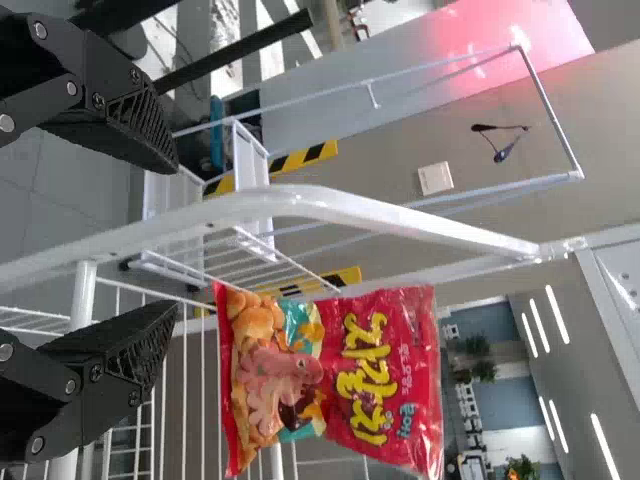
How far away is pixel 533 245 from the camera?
385 millimetres

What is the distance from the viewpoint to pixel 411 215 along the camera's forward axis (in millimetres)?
278

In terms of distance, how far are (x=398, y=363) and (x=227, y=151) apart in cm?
186.3

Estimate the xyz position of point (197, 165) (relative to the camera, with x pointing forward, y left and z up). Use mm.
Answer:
(2112, 655, 381)

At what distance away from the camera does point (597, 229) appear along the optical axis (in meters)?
1.28

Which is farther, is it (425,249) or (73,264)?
(425,249)

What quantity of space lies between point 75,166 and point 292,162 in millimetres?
884

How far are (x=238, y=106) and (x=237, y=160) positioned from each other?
80.1 centimetres

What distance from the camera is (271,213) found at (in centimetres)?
22.9

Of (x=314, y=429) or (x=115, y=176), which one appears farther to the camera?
(x=115, y=176)

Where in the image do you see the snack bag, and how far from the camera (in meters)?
(335, 376), 0.333 meters

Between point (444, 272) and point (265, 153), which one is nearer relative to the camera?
point (444, 272)

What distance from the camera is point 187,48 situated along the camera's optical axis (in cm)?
234.3

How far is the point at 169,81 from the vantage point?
5.431 feet

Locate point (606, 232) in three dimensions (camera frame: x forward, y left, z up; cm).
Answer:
(37.7, -27.9, 0.4)

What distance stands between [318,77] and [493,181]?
41.46 inches

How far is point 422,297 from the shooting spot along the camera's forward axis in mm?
394

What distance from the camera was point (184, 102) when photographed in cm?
215.5
